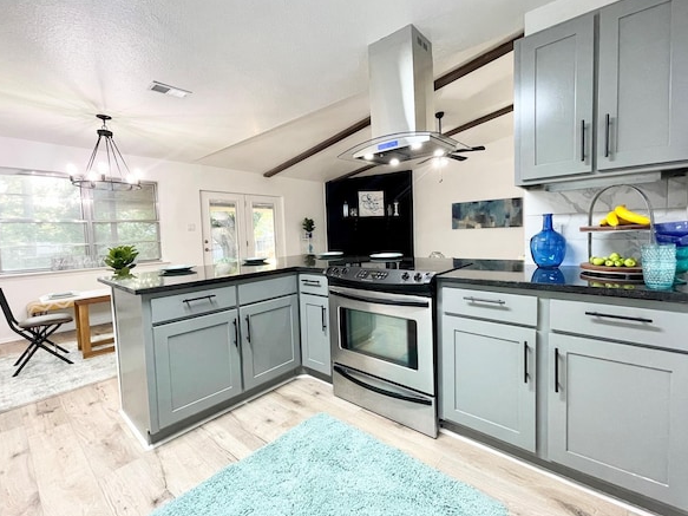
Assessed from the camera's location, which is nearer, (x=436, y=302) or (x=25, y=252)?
(x=436, y=302)

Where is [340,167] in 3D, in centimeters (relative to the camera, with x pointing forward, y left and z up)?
(661, 7, 195)

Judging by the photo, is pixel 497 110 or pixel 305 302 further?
pixel 497 110

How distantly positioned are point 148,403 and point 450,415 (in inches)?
66.7

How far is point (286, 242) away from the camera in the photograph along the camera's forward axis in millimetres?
6606

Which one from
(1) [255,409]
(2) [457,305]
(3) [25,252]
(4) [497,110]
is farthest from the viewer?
(4) [497,110]

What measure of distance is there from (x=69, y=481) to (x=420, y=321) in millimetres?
1964

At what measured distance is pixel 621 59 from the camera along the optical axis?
1.46 m

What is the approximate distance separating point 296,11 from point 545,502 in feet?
9.44

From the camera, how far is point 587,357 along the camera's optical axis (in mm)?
1320

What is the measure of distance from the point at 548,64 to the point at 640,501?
2105mm

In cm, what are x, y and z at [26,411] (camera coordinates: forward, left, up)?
(228, 226, -109)

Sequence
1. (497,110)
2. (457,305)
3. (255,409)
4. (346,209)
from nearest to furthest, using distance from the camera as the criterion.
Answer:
1. (457,305)
2. (255,409)
3. (497,110)
4. (346,209)

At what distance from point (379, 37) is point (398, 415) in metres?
2.55

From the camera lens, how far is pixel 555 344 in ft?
4.57

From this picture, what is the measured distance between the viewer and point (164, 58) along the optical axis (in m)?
2.31

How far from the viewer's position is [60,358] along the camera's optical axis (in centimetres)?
316

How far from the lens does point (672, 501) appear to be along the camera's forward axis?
1.18 m

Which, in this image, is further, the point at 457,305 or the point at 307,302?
the point at 307,302

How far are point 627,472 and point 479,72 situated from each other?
3703 millimetres

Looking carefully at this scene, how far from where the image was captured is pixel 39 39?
6.57 ft

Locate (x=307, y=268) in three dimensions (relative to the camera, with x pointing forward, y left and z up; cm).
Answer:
(241, 28, -8)

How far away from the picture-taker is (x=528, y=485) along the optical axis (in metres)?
1.45
